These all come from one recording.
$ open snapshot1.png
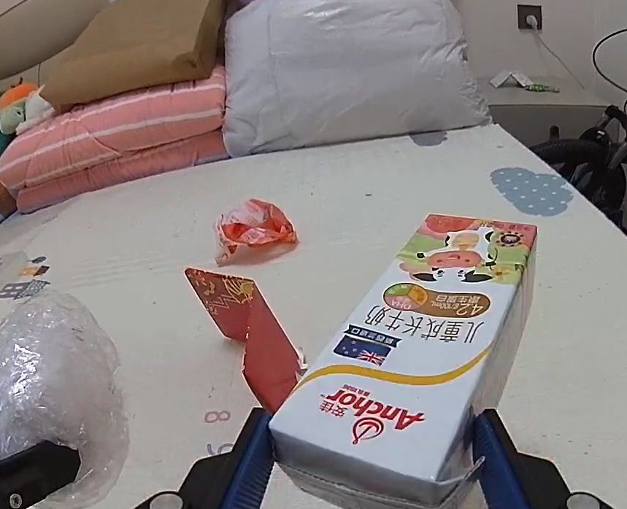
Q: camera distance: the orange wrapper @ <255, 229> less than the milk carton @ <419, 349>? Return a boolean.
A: false
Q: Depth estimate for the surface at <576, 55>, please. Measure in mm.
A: approx. 1247 mm
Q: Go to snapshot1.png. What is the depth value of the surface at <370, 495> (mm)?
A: approx. 98 mm
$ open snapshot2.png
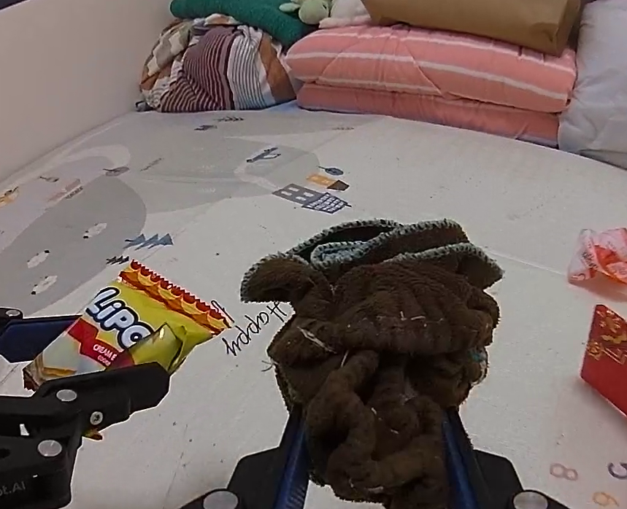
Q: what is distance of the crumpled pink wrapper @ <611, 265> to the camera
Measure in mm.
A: approx. 370 mm
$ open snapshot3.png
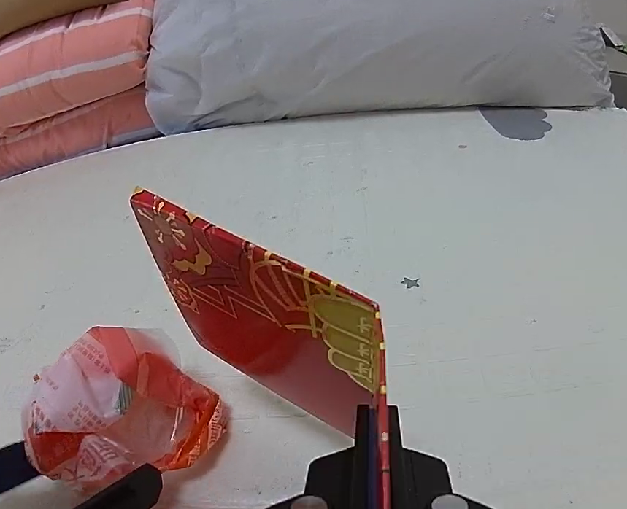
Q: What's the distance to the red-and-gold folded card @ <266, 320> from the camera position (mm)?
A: approx. 126 mm
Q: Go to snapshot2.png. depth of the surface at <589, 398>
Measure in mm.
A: approx. 292 mm
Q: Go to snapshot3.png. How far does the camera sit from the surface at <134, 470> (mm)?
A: approx. 146 mm
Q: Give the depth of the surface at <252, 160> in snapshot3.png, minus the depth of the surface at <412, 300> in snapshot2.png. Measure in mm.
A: 262 mm
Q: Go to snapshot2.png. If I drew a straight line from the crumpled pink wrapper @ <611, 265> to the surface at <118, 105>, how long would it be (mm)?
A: approx. 1367 mm
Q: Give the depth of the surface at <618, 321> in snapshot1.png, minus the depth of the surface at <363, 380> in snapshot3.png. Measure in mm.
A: 203 mm
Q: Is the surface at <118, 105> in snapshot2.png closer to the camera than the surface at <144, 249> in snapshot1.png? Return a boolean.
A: false
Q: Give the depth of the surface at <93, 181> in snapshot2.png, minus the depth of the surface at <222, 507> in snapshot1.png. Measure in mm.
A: 733 mm
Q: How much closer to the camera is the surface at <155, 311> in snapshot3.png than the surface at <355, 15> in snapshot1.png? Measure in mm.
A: 484 mm
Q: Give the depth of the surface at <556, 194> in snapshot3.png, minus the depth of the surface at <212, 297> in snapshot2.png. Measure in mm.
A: -147 mm
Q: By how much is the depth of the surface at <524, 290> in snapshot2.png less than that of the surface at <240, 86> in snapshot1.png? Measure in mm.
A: 403 mm
